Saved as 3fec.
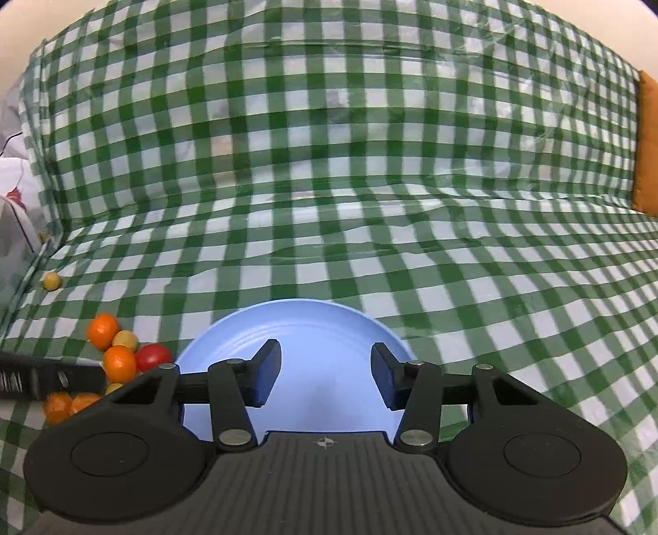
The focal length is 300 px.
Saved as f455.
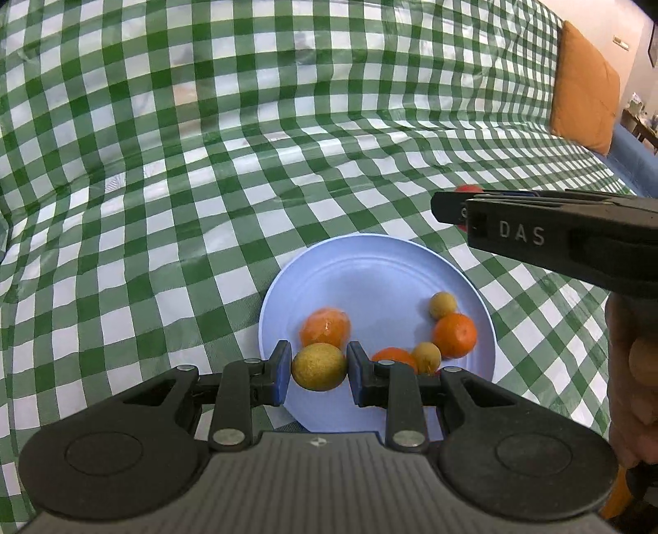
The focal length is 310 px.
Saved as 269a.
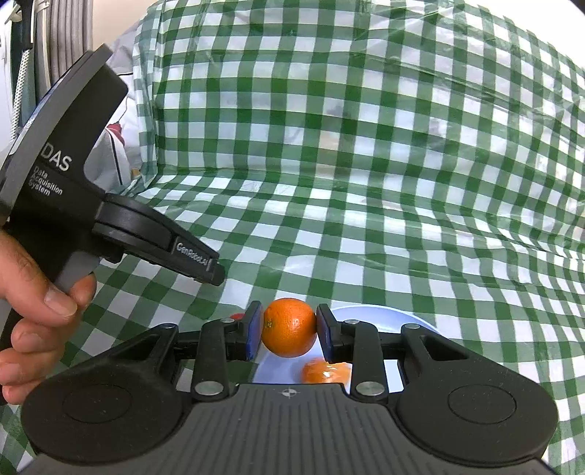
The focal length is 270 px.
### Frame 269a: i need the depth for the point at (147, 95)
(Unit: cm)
40.4 cm

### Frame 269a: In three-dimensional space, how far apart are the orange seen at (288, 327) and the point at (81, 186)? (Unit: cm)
11.6 cm

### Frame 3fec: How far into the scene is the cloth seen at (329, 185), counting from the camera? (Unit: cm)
47.2 cm

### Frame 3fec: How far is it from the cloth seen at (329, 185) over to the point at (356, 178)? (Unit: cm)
4.5 cm

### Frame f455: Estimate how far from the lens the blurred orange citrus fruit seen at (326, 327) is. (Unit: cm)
21.3 cm

